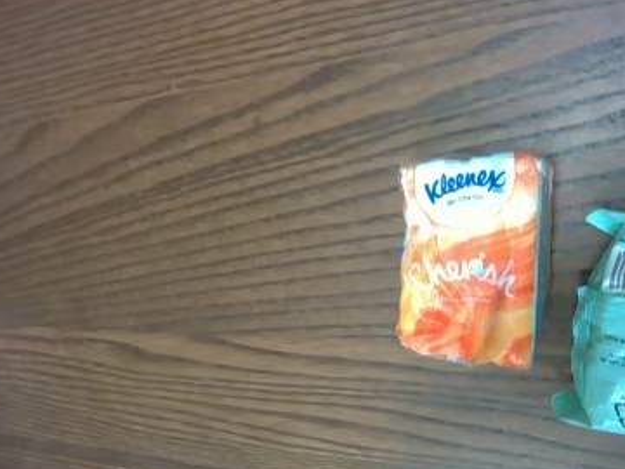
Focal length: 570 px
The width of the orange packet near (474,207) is 0.050 metres.
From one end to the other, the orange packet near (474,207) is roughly 0.074 metres.
